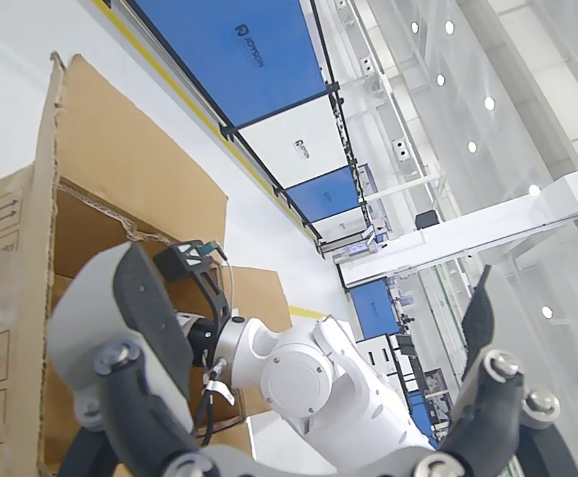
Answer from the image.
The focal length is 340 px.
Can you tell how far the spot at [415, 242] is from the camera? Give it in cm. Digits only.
587.1
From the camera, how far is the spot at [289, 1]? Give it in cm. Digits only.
227.1
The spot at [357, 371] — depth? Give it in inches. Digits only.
14.0
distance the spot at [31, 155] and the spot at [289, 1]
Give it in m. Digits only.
1.883
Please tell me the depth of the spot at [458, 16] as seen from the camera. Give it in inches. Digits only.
228.1
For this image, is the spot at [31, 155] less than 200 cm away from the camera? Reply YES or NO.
YES
